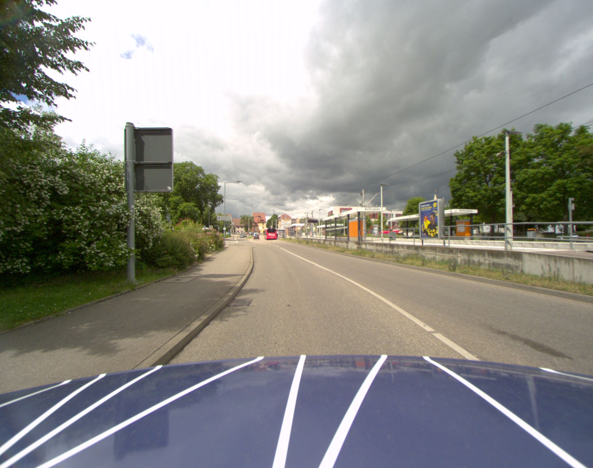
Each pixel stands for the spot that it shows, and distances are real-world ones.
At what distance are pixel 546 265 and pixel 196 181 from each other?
187ft

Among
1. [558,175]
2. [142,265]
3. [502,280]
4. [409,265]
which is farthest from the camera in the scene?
[558,175]

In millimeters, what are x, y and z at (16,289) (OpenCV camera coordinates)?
(-7509, 1489, 6668)

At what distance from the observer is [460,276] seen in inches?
307

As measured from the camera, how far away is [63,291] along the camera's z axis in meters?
6.42

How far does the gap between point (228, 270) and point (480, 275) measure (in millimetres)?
9733

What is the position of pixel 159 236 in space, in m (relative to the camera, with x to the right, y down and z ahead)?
(-5.14, 0.11, 9.24)

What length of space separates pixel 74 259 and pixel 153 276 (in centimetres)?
214

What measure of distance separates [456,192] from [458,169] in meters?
3.47

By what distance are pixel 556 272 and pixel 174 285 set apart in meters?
11.0

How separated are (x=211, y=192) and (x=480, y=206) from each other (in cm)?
5416

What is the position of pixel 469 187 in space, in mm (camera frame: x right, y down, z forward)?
(20625, -5556, 27903)

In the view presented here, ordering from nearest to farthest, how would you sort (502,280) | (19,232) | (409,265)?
(19,232) → (502,280) → (409,265)

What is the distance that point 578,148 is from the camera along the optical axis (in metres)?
17.6

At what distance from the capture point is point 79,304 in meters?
5.33

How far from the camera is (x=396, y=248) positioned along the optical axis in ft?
45.3

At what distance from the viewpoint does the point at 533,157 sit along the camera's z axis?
2196cm

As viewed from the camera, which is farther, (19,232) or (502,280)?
(502,280)

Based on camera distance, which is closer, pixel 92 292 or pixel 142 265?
pixel 92 292

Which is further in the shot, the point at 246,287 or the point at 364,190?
the point at 364,190

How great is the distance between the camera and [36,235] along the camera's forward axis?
6263 millimetres

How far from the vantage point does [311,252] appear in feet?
69.7

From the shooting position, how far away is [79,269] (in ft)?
24.3
